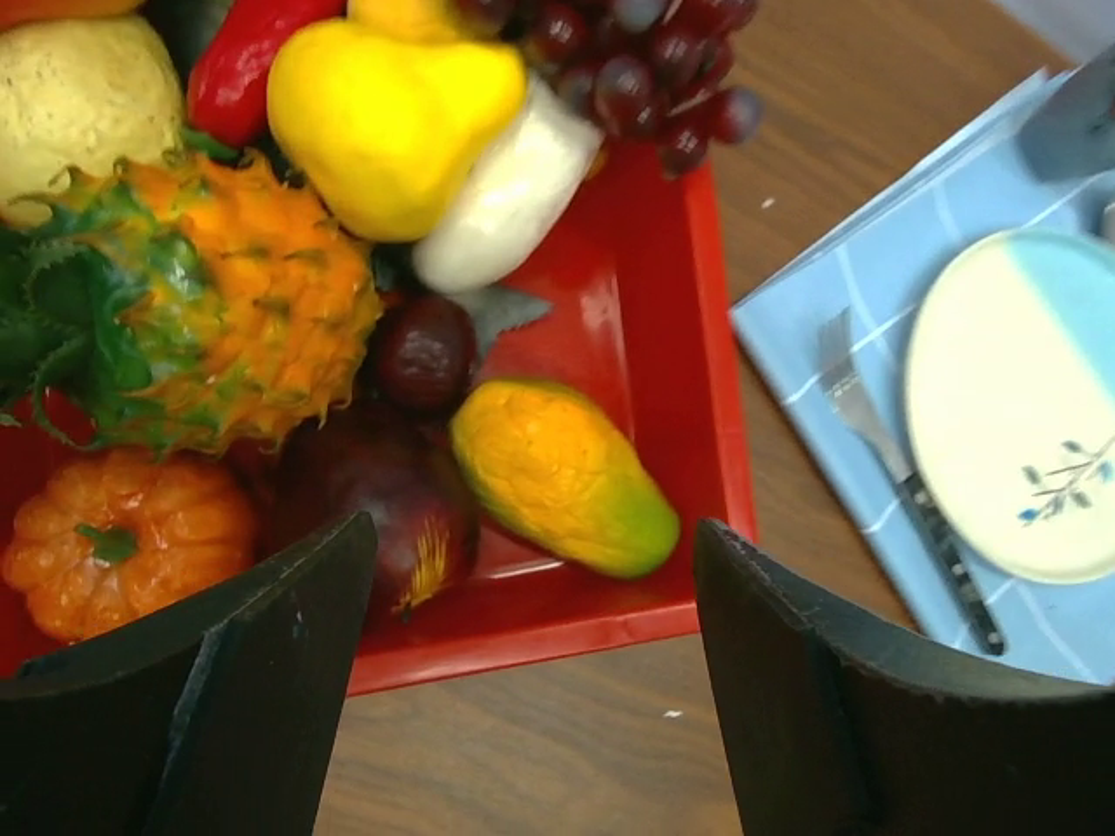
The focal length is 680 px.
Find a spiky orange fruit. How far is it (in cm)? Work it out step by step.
Location: (229, 314)
Endpoints: (191, 152), (191, 450)
Apparent size = 450 - 152 = 298 px
True size ≈ 9.4 cm
Distance from the camera = focal length * true size / apparent size = 680 * 9.4 / 298 = 21.4 cm
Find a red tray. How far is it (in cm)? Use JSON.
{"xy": [575, 627], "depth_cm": 24.6}
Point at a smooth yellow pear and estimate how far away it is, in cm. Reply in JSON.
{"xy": [392, 114], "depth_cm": 21.6}
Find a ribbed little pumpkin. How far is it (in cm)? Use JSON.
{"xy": [114, 540], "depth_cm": 22.9}
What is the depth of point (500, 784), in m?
0.311
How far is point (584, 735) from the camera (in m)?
0.323
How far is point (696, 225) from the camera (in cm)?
27.2
